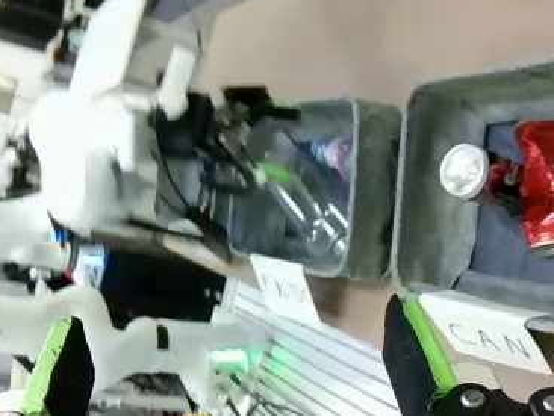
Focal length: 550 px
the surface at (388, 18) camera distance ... 30.6 in
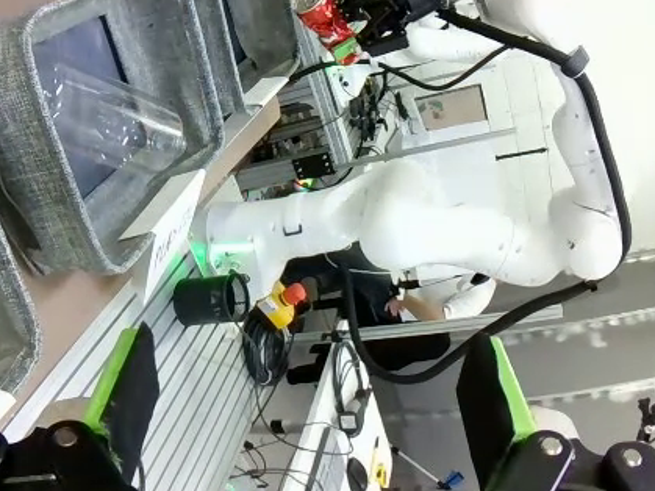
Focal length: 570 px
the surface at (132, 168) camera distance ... 23.4 in
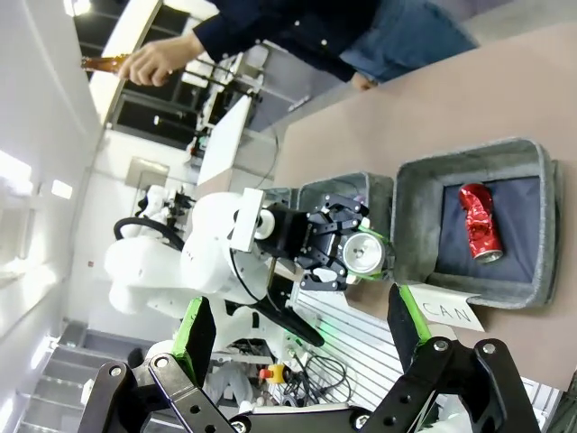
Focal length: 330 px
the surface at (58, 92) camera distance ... 107.2 in
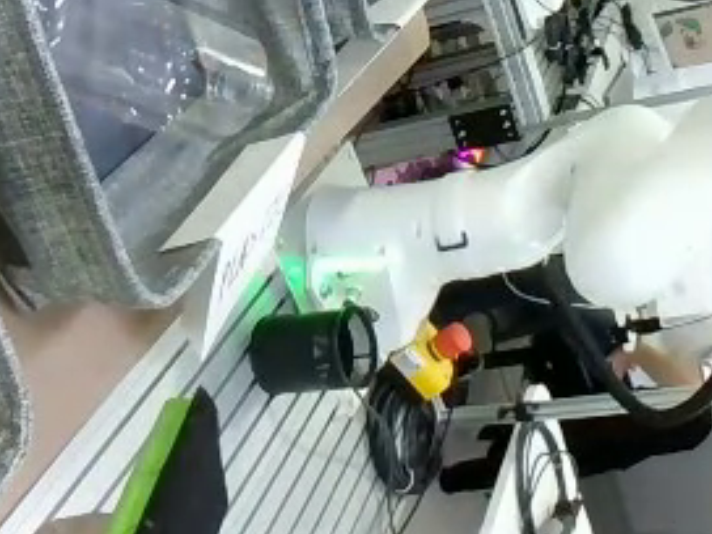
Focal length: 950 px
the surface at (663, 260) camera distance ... 32.9 in
